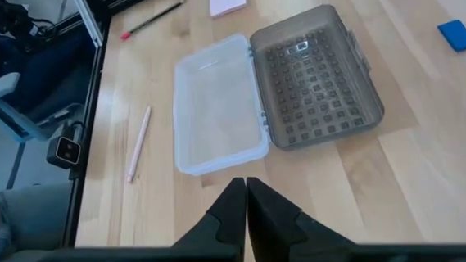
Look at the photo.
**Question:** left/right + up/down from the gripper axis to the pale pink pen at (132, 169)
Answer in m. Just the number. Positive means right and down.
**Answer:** -0.169, 0.134

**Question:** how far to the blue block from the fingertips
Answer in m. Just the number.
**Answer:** 0.388

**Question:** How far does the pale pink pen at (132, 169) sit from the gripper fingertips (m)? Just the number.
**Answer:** 0.368

